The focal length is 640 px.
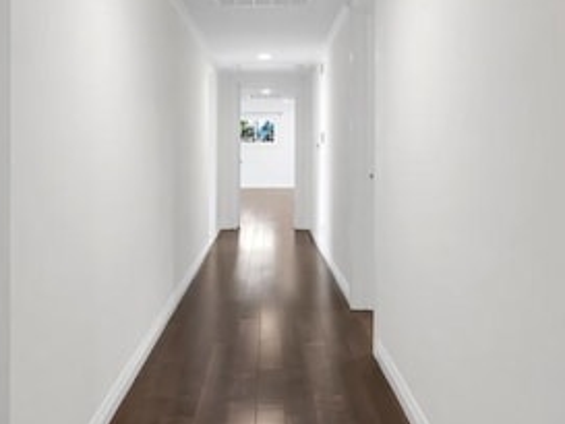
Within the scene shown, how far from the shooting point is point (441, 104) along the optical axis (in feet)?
7.95

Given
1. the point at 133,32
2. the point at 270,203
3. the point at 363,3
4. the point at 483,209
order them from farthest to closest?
the point at 270,203
the point at 363,3
the point at 133,32
the point at 483,209

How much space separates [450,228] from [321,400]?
1328 mm

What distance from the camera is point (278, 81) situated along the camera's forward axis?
9.49m

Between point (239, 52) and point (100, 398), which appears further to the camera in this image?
point (239, 52)

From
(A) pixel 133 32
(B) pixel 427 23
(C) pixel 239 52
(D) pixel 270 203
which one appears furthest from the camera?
(D) pixel 270 203

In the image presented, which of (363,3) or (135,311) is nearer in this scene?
(135,311)

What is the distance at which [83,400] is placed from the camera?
2597mm

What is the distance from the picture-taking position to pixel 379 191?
3.77 m

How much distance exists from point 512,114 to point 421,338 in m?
1.40

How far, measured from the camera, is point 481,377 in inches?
82.0

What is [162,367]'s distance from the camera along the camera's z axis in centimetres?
372

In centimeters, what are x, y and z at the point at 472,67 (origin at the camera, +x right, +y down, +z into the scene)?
(61, -47, 203)

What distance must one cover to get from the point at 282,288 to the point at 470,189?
375 cm

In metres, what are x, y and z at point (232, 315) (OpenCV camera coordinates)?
(-0.37, 0.74, 4.82)

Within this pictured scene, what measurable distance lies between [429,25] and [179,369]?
90.8 inches

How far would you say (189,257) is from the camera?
5797mm

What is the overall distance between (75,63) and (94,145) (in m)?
0.41

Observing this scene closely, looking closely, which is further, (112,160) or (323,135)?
(323,135)

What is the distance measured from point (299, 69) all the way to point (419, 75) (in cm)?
636

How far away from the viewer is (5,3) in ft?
5.23

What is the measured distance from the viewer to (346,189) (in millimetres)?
5456

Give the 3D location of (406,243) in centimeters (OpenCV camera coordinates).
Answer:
(59, 14, 314)
